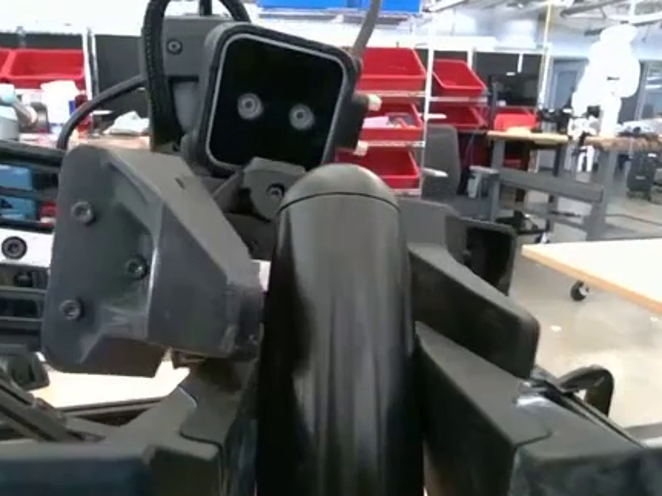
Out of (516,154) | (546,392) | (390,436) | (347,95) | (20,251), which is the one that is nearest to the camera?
(390,436)

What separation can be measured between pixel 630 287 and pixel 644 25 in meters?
4.271

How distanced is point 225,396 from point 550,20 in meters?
5.226

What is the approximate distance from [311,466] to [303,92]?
137mm

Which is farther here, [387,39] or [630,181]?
[630,181]

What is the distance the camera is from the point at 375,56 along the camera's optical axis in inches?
135.21

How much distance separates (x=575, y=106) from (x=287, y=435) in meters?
3.454

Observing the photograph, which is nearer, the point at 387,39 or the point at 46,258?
the point at 46,258

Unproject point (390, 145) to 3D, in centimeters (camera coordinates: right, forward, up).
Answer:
(40.4, 350.0, 71.0)

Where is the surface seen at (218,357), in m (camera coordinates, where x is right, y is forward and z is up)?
(-0.018, 0.078, -0.017)

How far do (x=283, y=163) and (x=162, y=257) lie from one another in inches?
3.82

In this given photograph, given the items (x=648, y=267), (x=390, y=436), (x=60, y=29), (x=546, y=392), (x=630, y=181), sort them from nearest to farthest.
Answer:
(x=390, y=436)
(x=546, y=392)
(x=648, y=267)
(x=60, y=29)
(x=630, y=181)

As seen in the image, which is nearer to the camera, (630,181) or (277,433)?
(277,433)

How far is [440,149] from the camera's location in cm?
364.3

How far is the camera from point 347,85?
0.179 metres

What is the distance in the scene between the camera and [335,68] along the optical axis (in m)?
0.175

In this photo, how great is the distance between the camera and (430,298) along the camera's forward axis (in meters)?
0.116

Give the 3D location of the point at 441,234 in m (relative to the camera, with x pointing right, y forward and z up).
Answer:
(0.033, 0.153, 0.004)

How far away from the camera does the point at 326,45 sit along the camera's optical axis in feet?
0.564

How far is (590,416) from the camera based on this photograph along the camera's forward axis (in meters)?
0.523

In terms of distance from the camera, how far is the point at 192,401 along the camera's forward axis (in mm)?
67

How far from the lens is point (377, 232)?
83 millimetres

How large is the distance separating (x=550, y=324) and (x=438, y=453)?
9.721 feet
